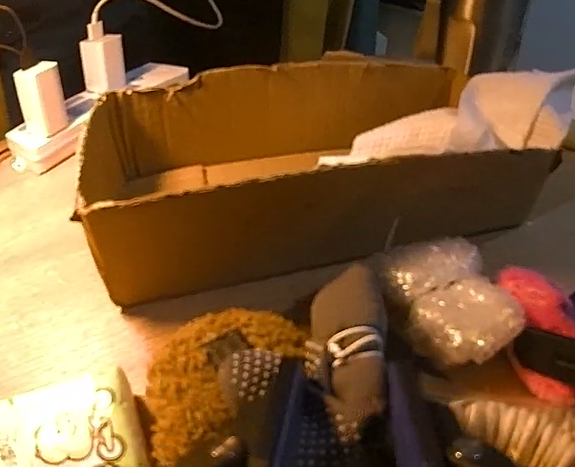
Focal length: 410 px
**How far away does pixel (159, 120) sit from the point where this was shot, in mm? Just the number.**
248

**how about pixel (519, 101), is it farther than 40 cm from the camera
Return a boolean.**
false

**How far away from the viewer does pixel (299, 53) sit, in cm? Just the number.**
88.5

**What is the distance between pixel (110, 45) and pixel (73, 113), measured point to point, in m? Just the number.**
0.071

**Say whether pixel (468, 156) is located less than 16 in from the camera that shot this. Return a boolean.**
true

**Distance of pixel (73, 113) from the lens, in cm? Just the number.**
31.7

